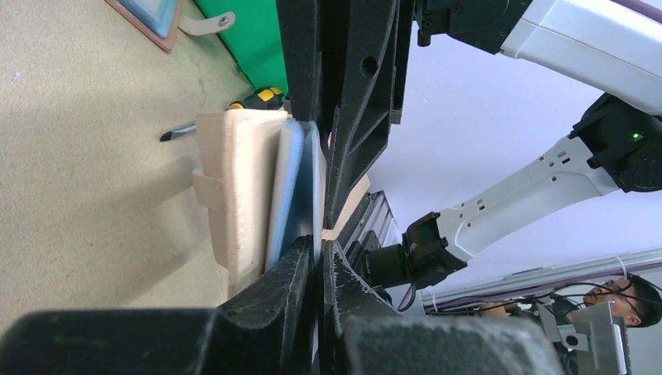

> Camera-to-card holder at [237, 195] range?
About 10 centimetres.
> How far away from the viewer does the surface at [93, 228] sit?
About 19 centimetres.
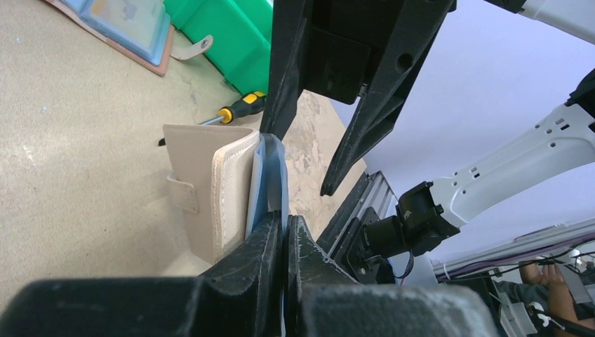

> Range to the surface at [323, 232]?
About 45 centimetres.
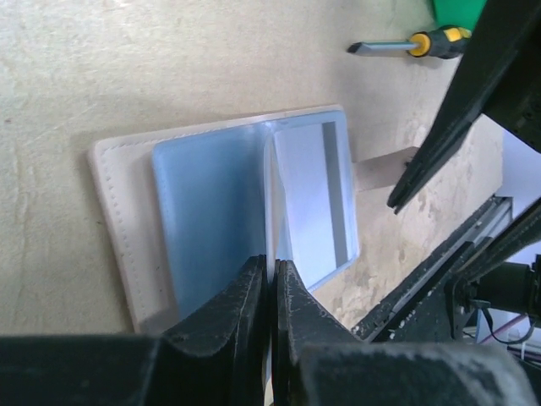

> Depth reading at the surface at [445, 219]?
About 40 centimetres.
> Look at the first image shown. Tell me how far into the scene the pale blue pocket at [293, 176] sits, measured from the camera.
About 12 centimetres.
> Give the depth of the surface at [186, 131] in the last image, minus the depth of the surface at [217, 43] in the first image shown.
-21 centimetres.
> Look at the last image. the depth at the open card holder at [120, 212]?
About 13 centimetres.
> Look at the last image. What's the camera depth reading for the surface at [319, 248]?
About 20 centimetres.
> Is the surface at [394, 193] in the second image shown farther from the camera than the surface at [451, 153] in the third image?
Yes.
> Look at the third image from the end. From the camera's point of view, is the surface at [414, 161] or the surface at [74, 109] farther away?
The surface at [414, 161].
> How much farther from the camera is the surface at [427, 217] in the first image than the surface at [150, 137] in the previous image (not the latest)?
21 centimetres.
